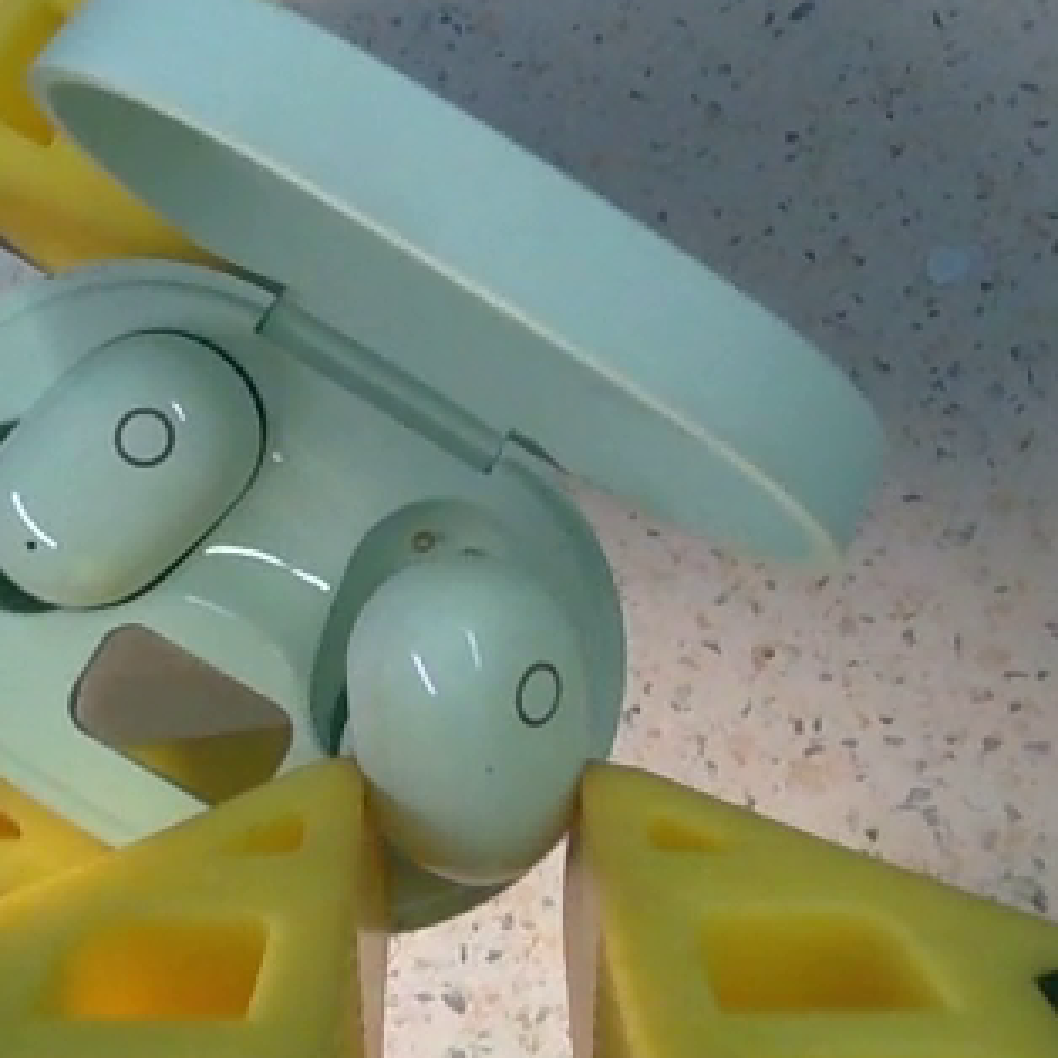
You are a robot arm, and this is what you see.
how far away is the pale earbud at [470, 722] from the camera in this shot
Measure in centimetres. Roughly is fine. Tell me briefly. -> From the viewpoint of this photo, the pale earbud at [470, 722] is 8cm away.
